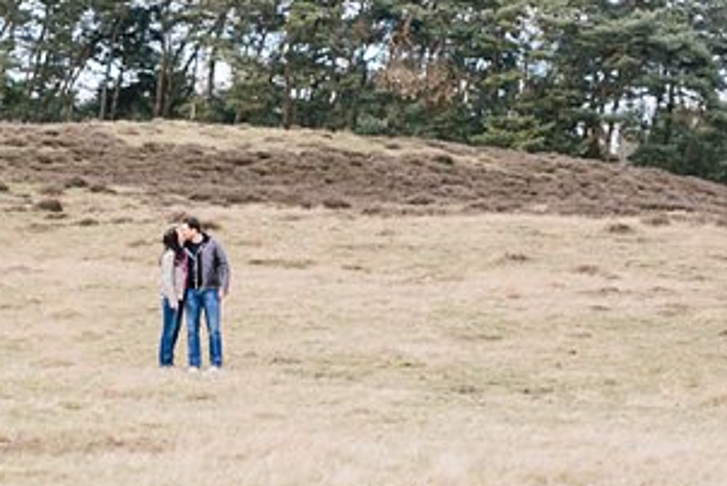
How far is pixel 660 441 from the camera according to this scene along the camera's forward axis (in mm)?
15326

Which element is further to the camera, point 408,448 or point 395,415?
point 395,415

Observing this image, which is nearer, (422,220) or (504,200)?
(422,220)

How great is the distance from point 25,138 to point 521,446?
4854 centimetres

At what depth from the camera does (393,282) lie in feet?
105

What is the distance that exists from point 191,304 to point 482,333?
6465mm

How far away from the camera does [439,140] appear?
79.5m

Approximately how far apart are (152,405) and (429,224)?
25839 mm

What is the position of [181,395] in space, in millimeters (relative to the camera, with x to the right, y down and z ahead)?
(-2259, 1907, 17626)

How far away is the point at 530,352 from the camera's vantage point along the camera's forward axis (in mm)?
23597

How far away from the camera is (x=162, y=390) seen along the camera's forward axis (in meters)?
17.9

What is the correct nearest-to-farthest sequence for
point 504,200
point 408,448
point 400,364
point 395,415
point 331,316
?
1. point 408,448
2. point 395,415
3. point 400,364
4. point 331,316
5. point 504,200

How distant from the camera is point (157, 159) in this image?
57.1 meters

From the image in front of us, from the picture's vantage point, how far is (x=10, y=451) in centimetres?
1312

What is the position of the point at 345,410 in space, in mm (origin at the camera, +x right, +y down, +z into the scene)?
(-226, 2020, 17308)

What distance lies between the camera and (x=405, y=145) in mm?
70444

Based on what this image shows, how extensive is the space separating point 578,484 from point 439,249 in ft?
82.2

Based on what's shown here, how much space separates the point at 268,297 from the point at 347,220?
14761 mm

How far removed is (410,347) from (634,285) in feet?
32.0

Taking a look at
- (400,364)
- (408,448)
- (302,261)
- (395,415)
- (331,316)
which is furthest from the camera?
(302,261)

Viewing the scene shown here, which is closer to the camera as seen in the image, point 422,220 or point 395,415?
point 395,415

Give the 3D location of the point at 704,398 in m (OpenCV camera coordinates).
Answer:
(4.57, 2.11, 20.08)

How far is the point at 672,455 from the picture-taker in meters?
14.2
